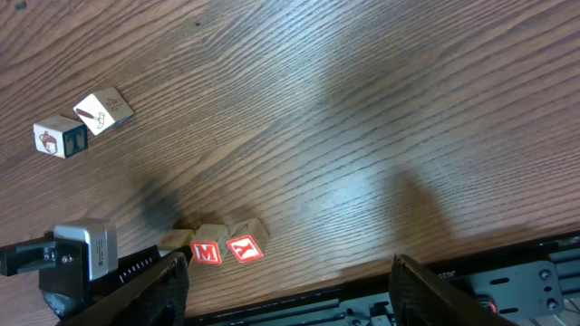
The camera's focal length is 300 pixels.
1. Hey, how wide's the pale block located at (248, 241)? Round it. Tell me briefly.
4 cm, roughly.
